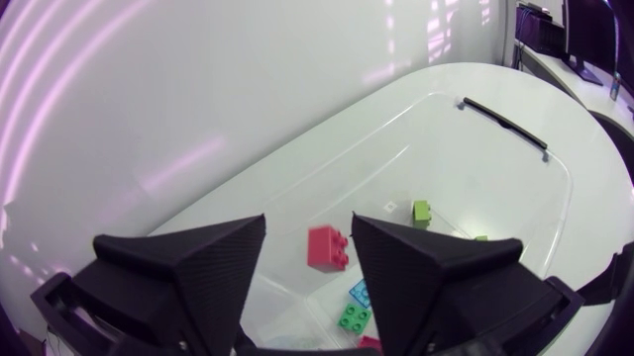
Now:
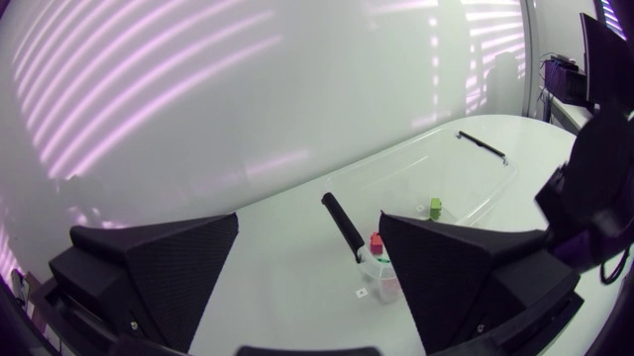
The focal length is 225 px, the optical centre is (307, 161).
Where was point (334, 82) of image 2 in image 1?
[242, 36]
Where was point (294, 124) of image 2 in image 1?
[194, 106]
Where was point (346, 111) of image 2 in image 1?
[266, 74]
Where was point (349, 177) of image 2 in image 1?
[283, 166]
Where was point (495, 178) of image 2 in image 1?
[487, 149]
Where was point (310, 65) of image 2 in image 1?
[204, 19]
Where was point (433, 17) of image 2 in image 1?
out of view
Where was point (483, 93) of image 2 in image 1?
[447, 38]
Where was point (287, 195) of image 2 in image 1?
[208, 202]
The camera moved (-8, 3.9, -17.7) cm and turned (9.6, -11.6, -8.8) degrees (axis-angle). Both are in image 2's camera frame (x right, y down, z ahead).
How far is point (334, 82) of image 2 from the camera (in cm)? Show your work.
Same point in image 1: (242, 36)
Lens distortion: too large to triangulate
Depth by eye ≈ 56.6 cm
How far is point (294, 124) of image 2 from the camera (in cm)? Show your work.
Same point in image 1: (194, 106)
Lens distortion: too large to triangulate
Depth by eye ≈ 58.5 cm
